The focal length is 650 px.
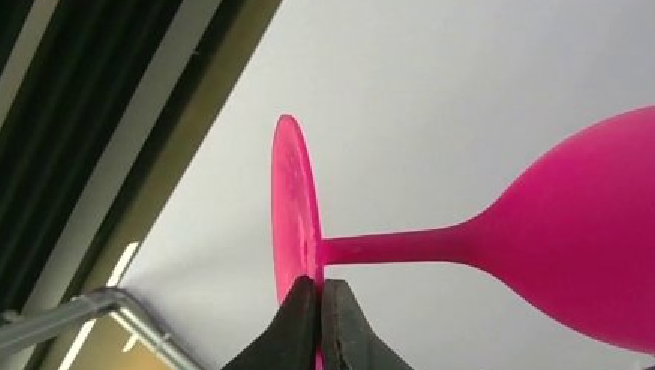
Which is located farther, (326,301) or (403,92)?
(403,92)

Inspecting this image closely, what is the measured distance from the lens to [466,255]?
18.1 centimetres

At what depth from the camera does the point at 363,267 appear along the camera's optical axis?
2.983 ft

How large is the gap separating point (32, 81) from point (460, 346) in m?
1.885

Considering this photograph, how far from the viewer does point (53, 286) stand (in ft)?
10.084

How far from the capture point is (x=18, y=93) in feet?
7.239

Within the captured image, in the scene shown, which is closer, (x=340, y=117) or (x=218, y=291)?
(x=340, y=117)

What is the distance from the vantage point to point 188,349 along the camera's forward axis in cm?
103.5

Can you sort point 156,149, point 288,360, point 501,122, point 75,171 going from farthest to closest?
point 156,149 > point 75,171 > point 501,122 > point 288,360

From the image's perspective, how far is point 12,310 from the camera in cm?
295.9

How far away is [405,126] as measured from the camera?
2.858 feet

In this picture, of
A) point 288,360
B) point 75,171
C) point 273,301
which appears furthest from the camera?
point 75,171

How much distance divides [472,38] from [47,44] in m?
1.779

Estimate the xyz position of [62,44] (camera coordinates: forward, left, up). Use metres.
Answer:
(2.232, 0.911, 0.483)

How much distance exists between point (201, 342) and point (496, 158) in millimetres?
541

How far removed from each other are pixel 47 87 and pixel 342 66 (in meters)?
1.732

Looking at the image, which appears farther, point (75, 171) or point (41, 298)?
point (41, 298)

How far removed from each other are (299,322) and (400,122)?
30.67 inches

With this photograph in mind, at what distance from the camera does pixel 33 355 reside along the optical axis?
3.126m

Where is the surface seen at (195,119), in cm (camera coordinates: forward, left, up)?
(284.1, 57.6, 28.6)

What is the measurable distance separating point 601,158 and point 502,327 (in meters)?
0.711

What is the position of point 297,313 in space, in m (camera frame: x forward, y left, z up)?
(0.113, 0.005, -0.023)

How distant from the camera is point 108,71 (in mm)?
2524
